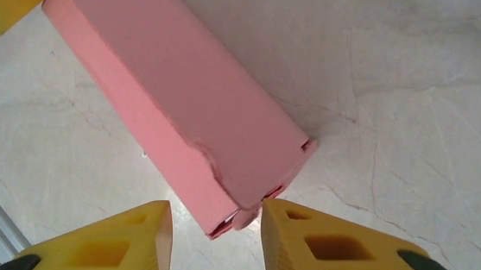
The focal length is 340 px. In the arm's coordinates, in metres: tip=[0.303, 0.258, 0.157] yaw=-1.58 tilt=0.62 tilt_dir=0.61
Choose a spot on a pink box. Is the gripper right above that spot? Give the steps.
Pink box: at (220, 141)
Where the gripper would land: (243, 195)
Gap right in the picture: about -0.010 m
Gap up in the picture: about 0.018 m
Picture right, in the arm's axes = (cos(yaw), sin(yaw)) = (cos(-1.58), sin(-1.58)) = (-0.009, -1.000)
Picture up, in the arm's axes = (-sin(yaw), cos(yaw)) = (1.000, -0.009)
Move = gap right * picture right + gap up * picture up = -0.010 * (-0.009, -1.000) + 0.018 * (1.000, -0.009) = (0.018, 0.010) m
New position = tip + move = (0.303, 0.258) + (0.018, 0.010) = (0.321, 0.268) m
Length of the move = sqrt(0.018^2 + 0.010^2) = 0.021 m
Lined up (within 0.02 m)? 0.021 >= 0.02, so no
